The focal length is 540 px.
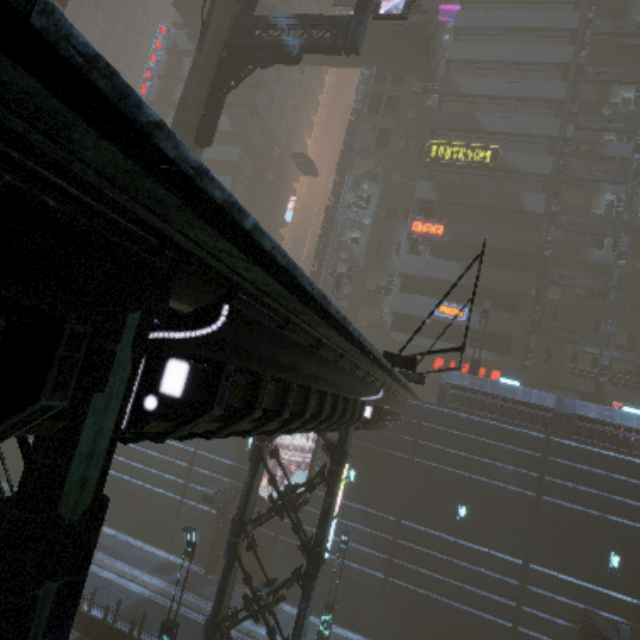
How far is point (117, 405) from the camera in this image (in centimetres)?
478

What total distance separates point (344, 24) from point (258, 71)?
30.6 m

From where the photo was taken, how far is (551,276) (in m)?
40.1

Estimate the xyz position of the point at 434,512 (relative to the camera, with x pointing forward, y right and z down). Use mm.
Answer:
(29135, 5614, 9638)

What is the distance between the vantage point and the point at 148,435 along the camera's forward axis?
5.82 meters

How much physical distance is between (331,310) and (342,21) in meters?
20.2

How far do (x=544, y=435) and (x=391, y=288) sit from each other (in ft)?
61.1

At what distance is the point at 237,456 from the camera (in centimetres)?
3174

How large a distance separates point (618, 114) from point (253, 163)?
30.4 m

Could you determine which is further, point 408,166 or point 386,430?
point 408,166

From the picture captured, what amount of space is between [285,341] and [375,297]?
37698mm

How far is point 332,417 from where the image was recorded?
1209 cm

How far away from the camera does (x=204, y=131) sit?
22.4 m

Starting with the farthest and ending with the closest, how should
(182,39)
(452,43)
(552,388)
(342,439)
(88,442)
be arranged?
(182,39)
(452,43)
(552,388)
(342,439)
(88,442)

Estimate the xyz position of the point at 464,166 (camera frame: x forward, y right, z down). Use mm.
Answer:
(41773, 10779, -11756)

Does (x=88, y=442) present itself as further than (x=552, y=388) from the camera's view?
No

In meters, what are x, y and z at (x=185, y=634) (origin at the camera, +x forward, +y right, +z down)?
(23.28, -5.77, 13.10)

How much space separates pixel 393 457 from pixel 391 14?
2137 cm

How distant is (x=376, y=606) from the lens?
28.9m

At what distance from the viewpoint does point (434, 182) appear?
42.0 m

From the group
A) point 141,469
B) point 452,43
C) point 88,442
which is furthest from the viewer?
point 452,43

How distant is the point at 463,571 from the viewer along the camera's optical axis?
28213 mm

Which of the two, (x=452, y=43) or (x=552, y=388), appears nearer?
(x=552, y=388)
